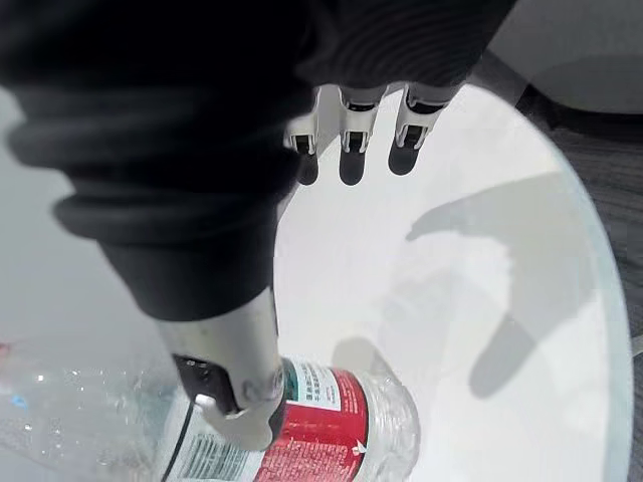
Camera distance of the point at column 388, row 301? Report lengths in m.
0.257 metres.

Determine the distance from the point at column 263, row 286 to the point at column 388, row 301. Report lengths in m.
0.204 metres.

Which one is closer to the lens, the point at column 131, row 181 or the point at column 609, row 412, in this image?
The point at column 131, row 181.

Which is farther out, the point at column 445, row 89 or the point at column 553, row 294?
The point at column 553, row 294.

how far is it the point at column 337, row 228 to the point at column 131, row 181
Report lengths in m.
0.354 metres.

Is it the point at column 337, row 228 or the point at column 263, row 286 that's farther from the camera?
The point at column 337, row 228.

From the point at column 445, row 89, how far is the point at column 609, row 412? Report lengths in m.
0.138 metres.

